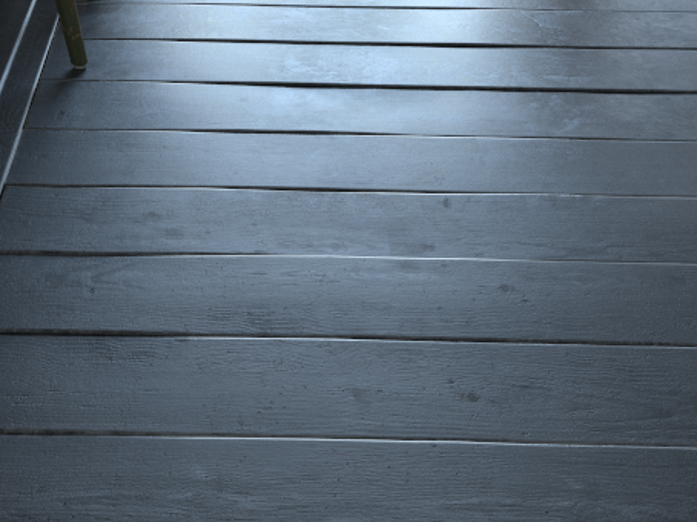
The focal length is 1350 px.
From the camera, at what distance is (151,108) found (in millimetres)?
2045

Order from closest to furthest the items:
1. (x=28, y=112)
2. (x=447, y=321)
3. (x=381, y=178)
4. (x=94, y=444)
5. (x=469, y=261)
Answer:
(x=94, y=444) → (x=447, y=321) → (x=469, y=261) → (x=381, y=178) → (x=28, y=112)

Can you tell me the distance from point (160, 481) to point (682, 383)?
576 millimetres

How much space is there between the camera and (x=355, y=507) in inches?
52.6

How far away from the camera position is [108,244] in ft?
5.59

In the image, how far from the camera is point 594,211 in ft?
6.07

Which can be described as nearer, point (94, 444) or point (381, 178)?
point (94, 444)

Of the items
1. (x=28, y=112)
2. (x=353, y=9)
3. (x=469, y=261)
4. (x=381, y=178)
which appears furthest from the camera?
(x=353, y=9)

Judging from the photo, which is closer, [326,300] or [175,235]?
[326,300]

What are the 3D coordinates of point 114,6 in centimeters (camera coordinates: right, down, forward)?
(-42, -46, 240)

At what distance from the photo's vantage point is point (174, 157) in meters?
1.91

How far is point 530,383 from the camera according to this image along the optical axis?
152 cm

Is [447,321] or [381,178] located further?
[381,178]

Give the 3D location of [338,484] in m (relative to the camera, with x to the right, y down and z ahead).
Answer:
(-0.01, 0.21, 1.36)

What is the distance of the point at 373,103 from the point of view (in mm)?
2115

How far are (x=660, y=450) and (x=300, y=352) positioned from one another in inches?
15.1

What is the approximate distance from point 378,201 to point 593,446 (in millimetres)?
519

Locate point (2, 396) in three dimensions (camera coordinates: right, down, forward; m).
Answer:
(-0.36, 0.14, 1.43)

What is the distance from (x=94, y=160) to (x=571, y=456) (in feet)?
2.67

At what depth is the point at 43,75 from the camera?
6.98 ft

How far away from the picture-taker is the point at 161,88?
211 centimetres

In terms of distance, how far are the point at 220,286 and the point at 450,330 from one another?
275mm

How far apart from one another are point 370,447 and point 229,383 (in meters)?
0.17
